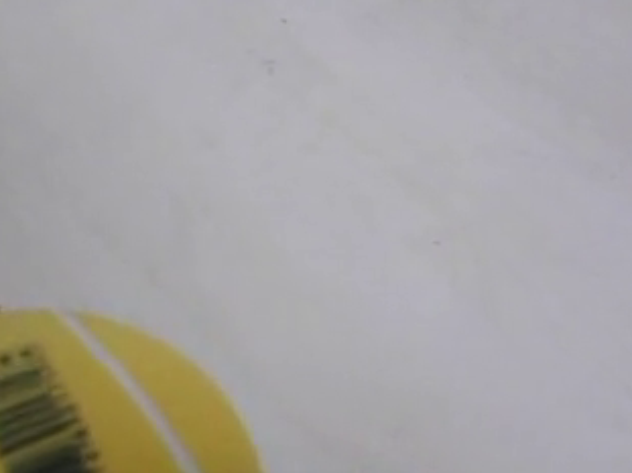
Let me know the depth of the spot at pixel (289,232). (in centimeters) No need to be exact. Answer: 33 cm.
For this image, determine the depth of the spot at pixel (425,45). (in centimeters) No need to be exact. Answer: 37 cm.
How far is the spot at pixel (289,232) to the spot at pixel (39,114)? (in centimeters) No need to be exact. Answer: 13 cm.
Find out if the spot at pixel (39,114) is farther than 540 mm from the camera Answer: No.
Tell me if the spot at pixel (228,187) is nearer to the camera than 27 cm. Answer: No.
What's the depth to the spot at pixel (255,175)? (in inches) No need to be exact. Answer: 14 in.
